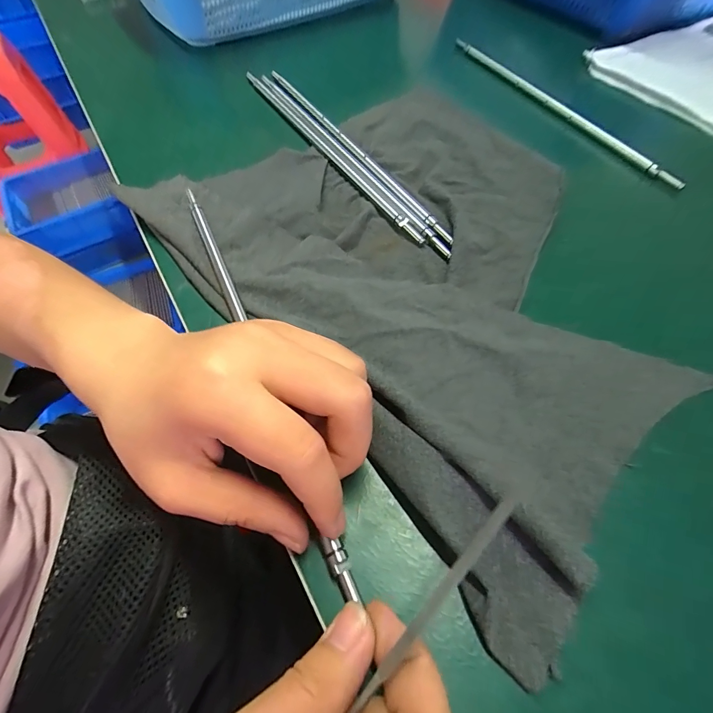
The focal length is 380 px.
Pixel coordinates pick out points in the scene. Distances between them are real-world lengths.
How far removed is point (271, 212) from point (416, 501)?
203 millimetres

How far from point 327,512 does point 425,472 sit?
0.139ft

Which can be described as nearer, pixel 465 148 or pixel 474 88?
pixel 465 148

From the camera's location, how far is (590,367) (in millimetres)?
193

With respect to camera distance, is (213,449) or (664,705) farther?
(664,705)

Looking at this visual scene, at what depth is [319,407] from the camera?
0.132 meters

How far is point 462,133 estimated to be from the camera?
0.300 metres

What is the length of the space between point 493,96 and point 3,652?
1.842 ft

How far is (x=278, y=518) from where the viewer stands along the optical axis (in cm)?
14.3

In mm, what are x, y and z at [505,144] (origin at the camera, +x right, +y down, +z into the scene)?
(114, -162, 292)

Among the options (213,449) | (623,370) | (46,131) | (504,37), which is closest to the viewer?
(213,449)

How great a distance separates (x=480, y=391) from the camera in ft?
0.595

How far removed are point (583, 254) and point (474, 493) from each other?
366mm

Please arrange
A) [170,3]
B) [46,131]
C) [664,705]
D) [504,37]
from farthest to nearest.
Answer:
[46,131] > [504,37] > [170,3] > [664,705]

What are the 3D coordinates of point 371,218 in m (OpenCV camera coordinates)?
(0.010, -0.093, 0.258)

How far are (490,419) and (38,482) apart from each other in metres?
0.281

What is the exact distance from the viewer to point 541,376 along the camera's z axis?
0.189m

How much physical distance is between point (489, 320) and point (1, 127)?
1.632 meters

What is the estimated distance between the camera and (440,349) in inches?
7.59

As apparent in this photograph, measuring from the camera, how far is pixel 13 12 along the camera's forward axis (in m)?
1.233

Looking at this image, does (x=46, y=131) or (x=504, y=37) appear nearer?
(x=504, y=37)

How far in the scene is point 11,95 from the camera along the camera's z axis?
0.982 metres

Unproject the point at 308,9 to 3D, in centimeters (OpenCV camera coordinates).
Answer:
(-5.4, -38.9, 42.8)
